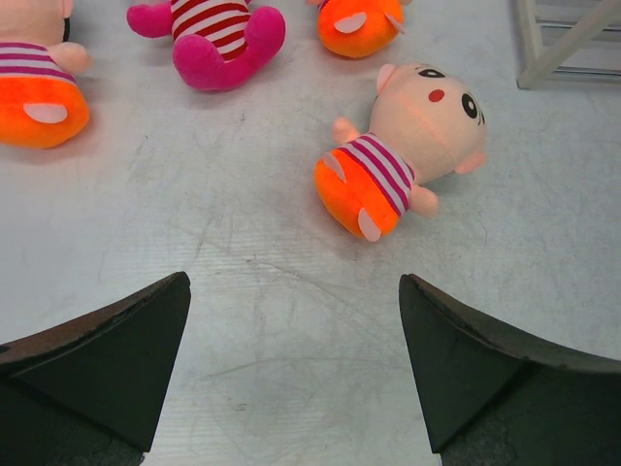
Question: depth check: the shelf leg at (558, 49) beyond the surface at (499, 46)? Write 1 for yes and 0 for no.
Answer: 0

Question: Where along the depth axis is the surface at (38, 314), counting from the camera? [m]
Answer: ~0.329 metres

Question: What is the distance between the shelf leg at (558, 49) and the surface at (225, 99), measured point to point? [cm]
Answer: ~34.0 centimetres

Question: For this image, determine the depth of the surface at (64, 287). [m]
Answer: ~0.336 metres

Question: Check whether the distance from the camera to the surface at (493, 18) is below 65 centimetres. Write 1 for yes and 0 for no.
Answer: 1

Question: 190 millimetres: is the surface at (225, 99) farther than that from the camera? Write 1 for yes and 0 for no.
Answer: 1

